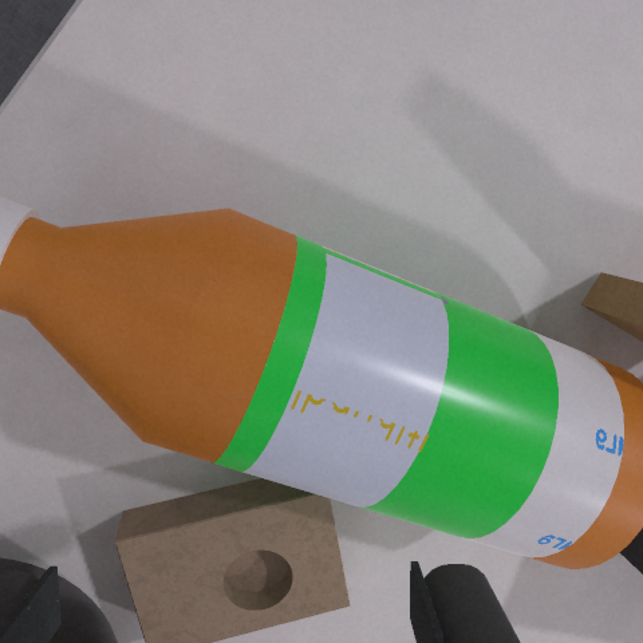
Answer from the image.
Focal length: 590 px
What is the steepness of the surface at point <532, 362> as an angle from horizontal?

Roughly 53°

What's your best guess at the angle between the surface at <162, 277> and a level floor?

Roughly 40°

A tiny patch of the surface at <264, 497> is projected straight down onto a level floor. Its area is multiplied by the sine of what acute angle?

Roughly 1°

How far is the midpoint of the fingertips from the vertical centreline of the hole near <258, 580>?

Roughly 6.5 centimetres

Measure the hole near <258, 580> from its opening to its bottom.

Roughly 1.0 centimetres

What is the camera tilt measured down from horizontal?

Roughly 73°

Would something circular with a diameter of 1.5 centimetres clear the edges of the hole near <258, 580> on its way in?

Yes

